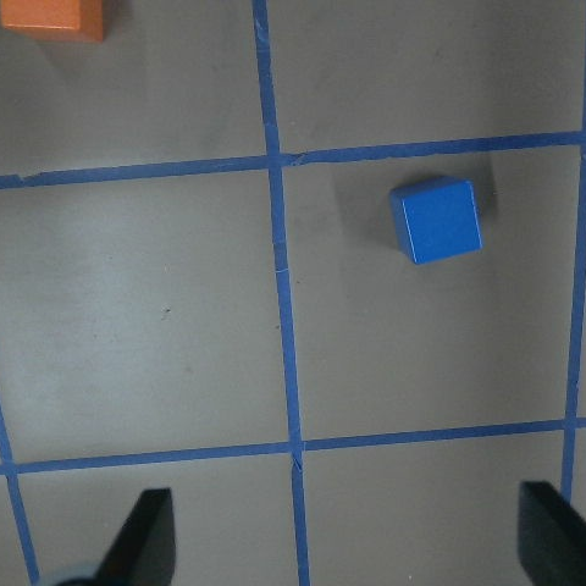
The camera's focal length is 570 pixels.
The gripper should point straight at the blue block near (435, 210). How far must it move in each in-plane direction in cm? Say it as you would aloud.
Answer:
right eight centimetres, up nine centimetres
How far forward along the gripper's pointing direction does the blue block near (435, 210) sit relative to the gripper's fingertips in cm? Say it as you would aloud.
Answer:
twenty-four centimetres
